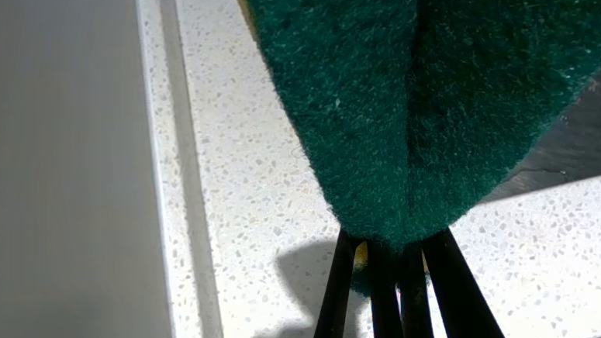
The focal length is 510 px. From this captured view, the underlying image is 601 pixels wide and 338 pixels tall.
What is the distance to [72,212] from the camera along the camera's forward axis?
0.965ft

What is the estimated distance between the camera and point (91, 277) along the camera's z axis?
286 millimetres

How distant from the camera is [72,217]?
29.3 centimetres

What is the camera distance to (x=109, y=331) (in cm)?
27.8

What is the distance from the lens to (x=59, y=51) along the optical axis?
0.343 m

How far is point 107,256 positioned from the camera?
0.300 meters
